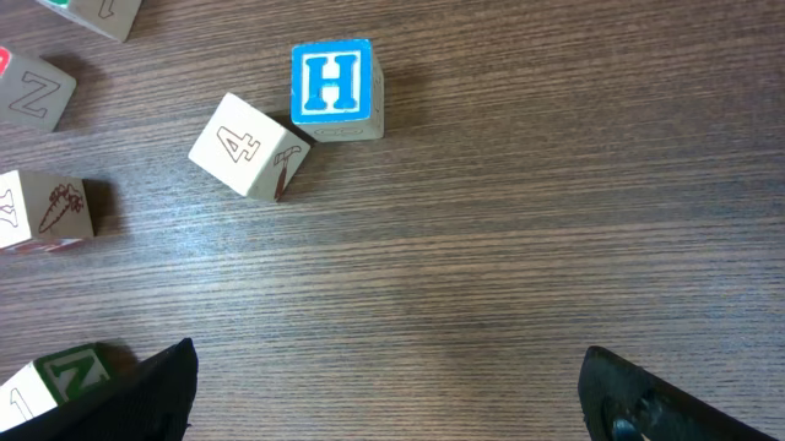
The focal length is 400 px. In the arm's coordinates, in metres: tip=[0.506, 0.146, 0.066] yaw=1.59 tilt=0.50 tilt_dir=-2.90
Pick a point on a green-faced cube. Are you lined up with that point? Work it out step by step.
Green-faced cube: at (71, 371)
Spot straight below the gripper: (410, 311)
Gap right in the picture ≈ -0.146 m
Gap up in the picture ≈ -0.027 m
Picture right, in the arm's axes = (cos(yaw), sin(yaw)) = (cos(1.59), sin(1.59)) = (-0.019, 1.000)
Picture up, in the arm's axes = (-sin(yaw), cos(yaw)) = (-1.000, -0.019)
Move = gap right * picture right + gap up * picture up = -0.146 * (-0.019, 1.000) + (-0.027) * (-1.000, -0.019) = (0.030, -0.145) m
New position = tip + move = (0.506, 0.146) + (0.030, -0.145) = (0.536, 0.001) m
Length of the move = sqrt(0.030^2 + (-0.145)^2) = 0.148 m
Lined up (within 0.02 m)? 0.148 >= 0.02, so no
